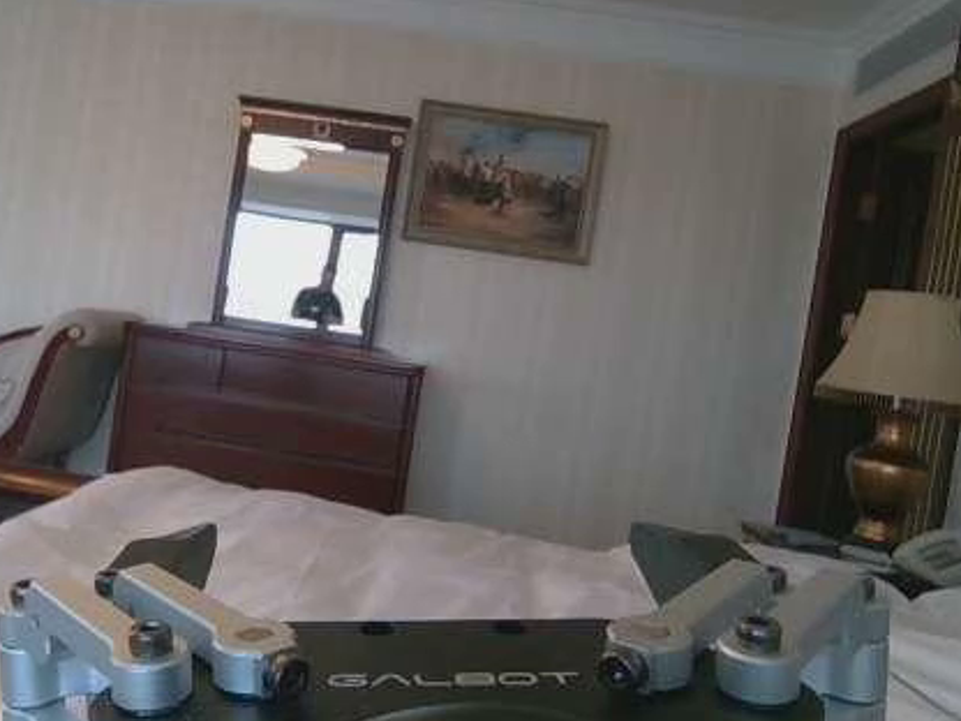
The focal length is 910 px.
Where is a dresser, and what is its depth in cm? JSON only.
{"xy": [308, 414], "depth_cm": 331.8}
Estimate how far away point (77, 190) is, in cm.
381.2
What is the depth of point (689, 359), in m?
3.687
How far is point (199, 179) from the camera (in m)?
3.786
